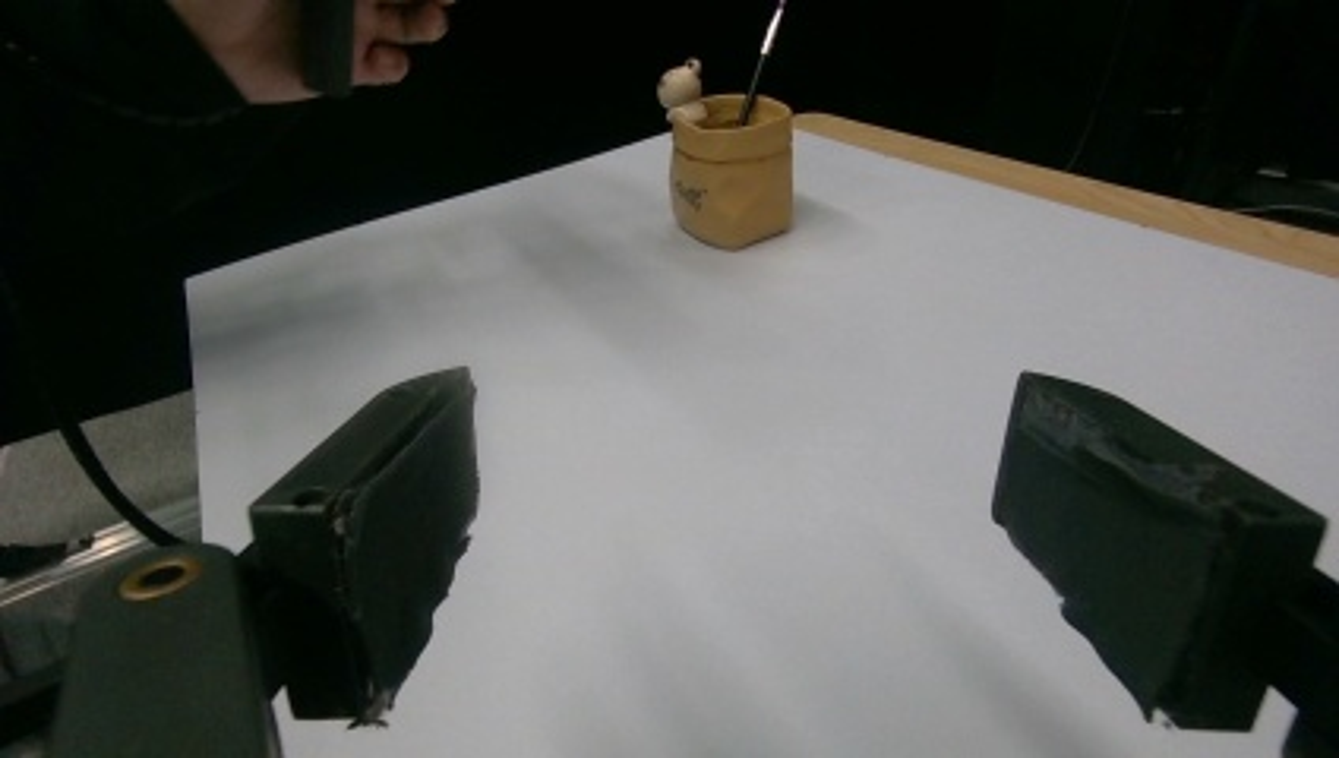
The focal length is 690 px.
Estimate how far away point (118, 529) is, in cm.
128.9
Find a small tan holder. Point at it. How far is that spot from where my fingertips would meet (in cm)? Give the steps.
Where the fingertips would meet: pixel (722, 431), depth ~ 11.2 cm
Small tan holder: pixel (731, 194), depth ~ 41.1 cm
Ahead = object depth - fingertip depth = 41.1 - 11.2 = 29.9 cm
Right of the fingertips ~ 3.0 cm
Down from the fingertips ~ -12.0 cm
Straight-line distance = sqrt(ahead**2 + right**2 + down**2) = sqrt(29.9**2 + 3.0**2 + (-12.0)**2) = 32.4 cm
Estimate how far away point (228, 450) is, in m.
0.33
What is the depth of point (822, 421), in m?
0.29
